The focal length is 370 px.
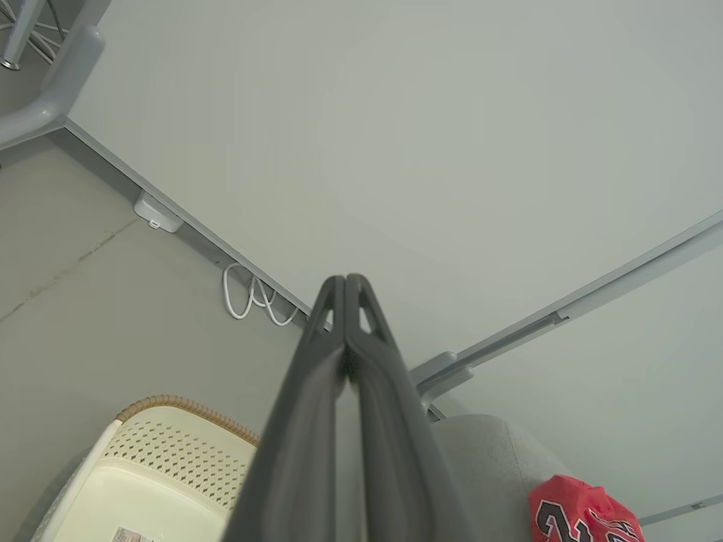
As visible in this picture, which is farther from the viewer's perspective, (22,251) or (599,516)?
(22,251)

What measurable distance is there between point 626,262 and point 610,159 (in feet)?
0.80

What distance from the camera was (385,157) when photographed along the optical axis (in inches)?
25.47

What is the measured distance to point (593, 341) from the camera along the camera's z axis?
0.89m

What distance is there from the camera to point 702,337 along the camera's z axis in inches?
34.04

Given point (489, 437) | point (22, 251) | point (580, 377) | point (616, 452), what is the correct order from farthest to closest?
point (616, 452), point (580, 377), point (489, 437), point (22, 251)

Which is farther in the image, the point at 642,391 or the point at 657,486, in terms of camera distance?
the point at 657,486

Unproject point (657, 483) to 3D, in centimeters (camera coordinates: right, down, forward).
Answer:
(102.1, 73.6, 125.2)

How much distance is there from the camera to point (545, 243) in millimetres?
739

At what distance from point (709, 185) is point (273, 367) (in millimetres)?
910

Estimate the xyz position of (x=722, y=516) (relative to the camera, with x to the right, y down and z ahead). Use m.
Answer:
(1.252, 0.856, 1.224)

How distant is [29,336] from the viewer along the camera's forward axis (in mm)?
475

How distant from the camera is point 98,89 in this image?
1.937 ft

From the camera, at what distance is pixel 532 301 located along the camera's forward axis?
826 mm

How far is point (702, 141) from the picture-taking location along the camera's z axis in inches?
24.04

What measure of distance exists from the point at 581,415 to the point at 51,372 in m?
1.22

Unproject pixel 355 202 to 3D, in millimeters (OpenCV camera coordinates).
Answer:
(-10, -132, 697)

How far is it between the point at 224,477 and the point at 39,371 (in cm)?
28.1

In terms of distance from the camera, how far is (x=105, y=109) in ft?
2.00

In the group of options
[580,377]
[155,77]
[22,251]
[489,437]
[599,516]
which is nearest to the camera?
[599,516]

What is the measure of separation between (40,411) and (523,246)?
0.82 meters

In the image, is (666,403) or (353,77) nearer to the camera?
(353,77)

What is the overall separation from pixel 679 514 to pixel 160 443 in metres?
1.81
